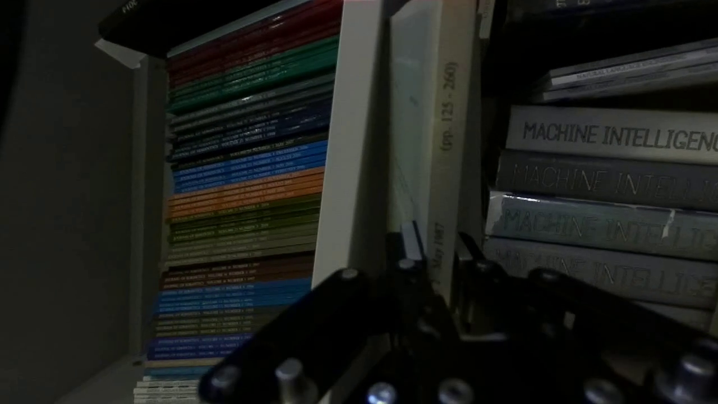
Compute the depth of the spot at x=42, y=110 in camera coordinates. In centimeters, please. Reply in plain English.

The spot at x=42, y=110 appears at a camera distance of 46.7 centimeters.

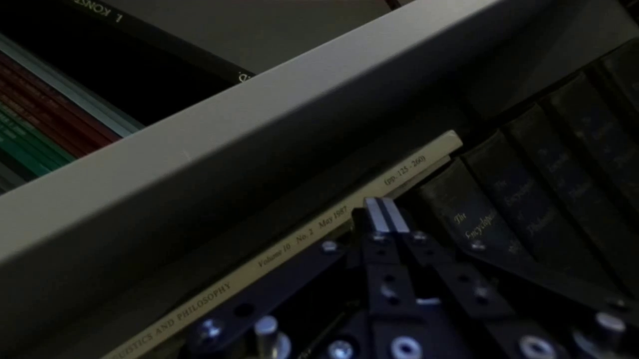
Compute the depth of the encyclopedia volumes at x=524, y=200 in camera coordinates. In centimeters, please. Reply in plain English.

The encyclopedia volumes at x=524, y=200 appears at a camera distance of 27.1 centimeters.

